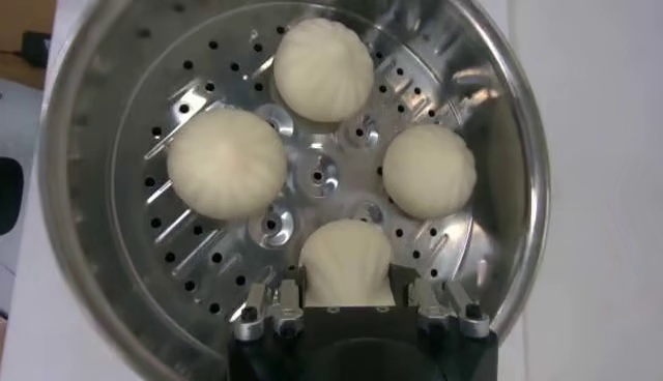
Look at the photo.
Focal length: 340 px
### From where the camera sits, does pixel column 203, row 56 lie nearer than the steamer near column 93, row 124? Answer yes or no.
No.

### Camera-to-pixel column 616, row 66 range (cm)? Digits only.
41.5

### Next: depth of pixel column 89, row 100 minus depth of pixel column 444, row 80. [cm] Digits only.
-9.9

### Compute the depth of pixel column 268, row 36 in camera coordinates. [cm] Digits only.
26.6

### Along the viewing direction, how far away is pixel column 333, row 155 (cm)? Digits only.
26.7

